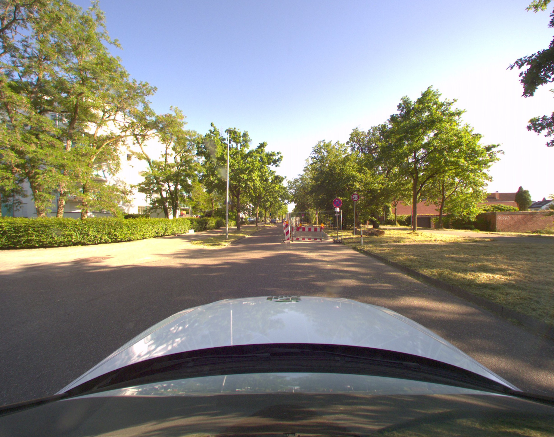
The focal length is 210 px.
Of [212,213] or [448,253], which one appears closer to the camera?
[448,253]

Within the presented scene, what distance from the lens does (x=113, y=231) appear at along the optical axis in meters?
12.6

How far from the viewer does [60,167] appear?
15.2 metres

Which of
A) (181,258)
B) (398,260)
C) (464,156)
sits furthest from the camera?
(464,156)

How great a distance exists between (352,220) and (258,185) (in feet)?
40.1

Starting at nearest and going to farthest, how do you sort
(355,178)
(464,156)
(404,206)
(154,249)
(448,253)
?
(448,253) < (154,249) < (464,156) < (355,178) < (404,206)

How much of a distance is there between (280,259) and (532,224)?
29.9 m

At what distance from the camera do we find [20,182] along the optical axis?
1575 centimetres

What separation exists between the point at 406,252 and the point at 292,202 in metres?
48.1

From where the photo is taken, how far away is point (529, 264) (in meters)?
5.70

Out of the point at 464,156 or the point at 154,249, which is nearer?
the point at 154,249

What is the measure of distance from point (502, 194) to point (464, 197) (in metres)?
51.4

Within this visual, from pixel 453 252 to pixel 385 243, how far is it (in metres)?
4.61

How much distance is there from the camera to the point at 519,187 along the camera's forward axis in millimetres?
27902

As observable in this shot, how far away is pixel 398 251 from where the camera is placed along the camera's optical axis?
327 inches

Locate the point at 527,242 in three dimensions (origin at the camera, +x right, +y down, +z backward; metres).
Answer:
(13.66, 1.37, -11.49)

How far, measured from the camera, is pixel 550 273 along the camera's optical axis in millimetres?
4803

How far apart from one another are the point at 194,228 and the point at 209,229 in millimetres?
5035

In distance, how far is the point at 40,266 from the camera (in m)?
7.46

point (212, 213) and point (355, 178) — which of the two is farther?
point (212, 213)

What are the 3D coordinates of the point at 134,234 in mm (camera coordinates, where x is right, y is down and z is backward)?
(-9721, 1106, -13757)

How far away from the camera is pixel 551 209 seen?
14.4 m

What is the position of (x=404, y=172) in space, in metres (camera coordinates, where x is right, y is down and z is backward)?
(10.77, -3.89, -18.12)
